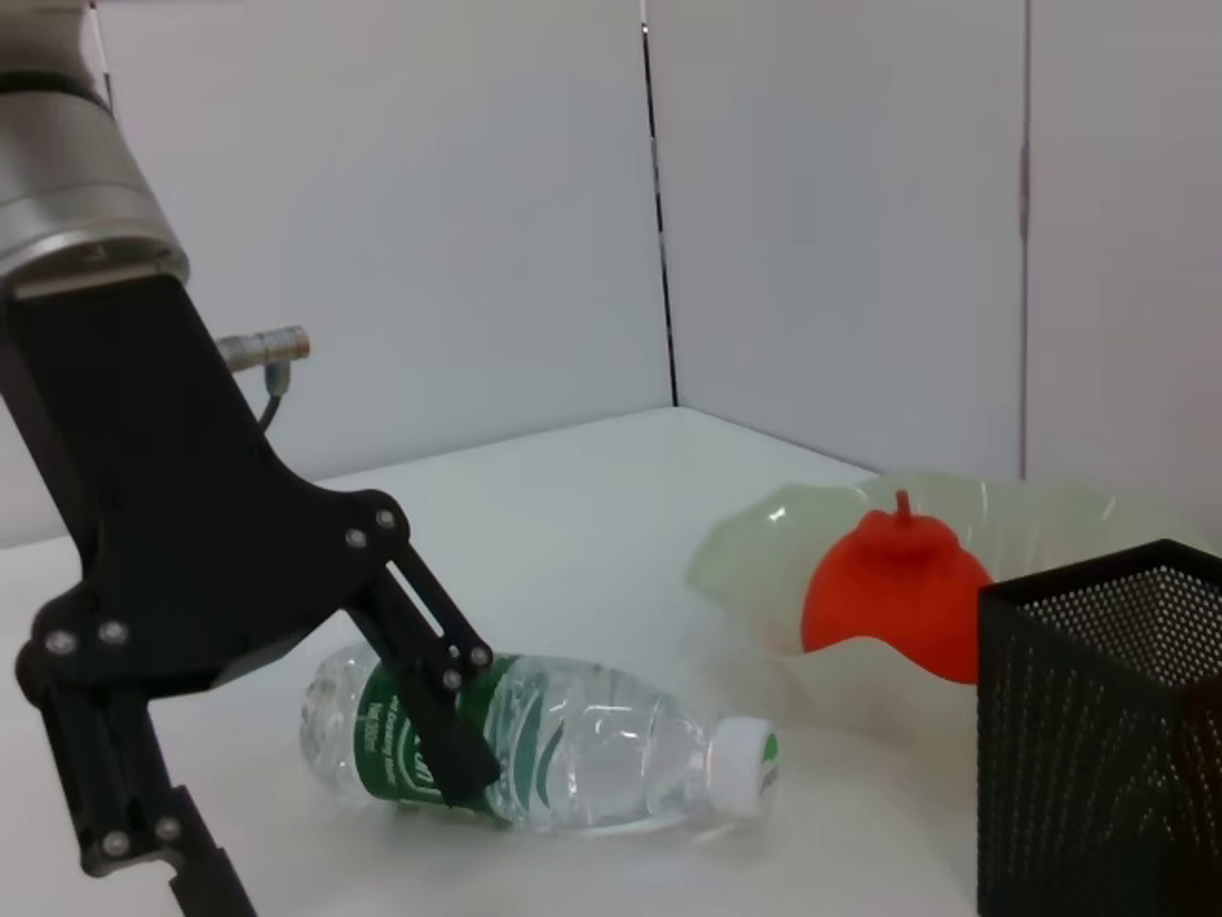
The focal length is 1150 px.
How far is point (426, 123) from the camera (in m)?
0.87
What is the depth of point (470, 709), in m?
0.41
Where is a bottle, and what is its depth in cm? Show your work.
Location: (537, 742)
Opposite edges: (298, 722), (776, 765)
Size in pixels = sqrt((776 - 298)^2 + (765 - 722)^2) = 480 px
Physical size: about 18.1 cm
Depth = focal length * physical size / size in pixels = 1150 * 18.1 / 480 = 43.4 cm
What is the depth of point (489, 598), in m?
0.64
